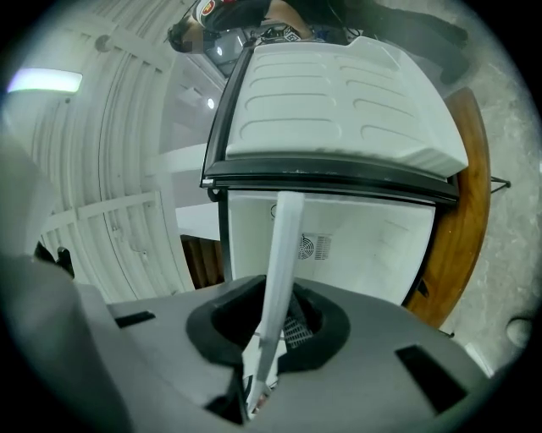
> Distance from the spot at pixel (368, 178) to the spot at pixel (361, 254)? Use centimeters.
Going straight from the spot at pixel (361, 254) to the spot at pixel (368, 178) covers 38.7 centimeters.
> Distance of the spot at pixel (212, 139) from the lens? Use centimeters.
The camera sees the spot at pixel (212, 139) at a depth of 17.3 centimeters.
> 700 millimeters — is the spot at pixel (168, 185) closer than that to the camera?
No
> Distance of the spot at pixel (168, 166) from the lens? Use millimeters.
In camera coordinates, the spot at pixel (168, 166) has a depth of 1189 millimeters.
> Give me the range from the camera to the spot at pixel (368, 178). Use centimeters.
The camera is separated from the spot at pixel (368, 178) by 13.3 centimeters.
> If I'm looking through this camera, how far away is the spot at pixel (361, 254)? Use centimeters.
The camera is separated from the spot at pixel (361, 254) by 40.1 centimeters.
